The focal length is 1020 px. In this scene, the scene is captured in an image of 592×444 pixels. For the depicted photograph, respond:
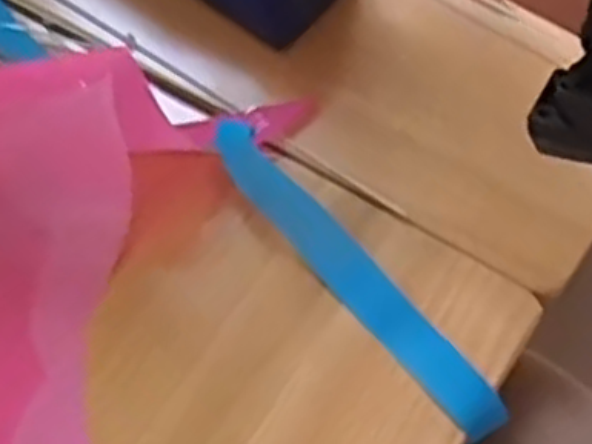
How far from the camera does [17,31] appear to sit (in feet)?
1.863

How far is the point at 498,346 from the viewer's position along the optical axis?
1.591 ft

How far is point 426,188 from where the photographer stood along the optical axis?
522 millimetres

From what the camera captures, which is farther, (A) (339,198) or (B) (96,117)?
(A) (339,198)

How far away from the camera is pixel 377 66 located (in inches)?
21.76

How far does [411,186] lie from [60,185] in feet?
0.568

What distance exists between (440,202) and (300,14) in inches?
5.14

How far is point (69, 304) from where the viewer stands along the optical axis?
51.0 centimetres

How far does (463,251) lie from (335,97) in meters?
0.108

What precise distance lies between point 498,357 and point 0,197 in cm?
25.4

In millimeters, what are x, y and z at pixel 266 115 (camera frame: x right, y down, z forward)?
(-15, -57, 561)

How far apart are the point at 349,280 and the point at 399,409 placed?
0.220 ft

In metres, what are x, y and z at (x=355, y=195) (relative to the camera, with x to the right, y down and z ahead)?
(0.031, -0.013, 0.526)

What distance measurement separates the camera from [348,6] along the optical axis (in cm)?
56.7

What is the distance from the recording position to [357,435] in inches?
18.75

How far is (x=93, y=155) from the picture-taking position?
478 mm

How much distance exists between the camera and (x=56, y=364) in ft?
1.647

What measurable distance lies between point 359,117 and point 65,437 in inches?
8.63

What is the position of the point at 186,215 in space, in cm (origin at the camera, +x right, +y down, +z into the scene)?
(-6.0, -0.3, 57.5)
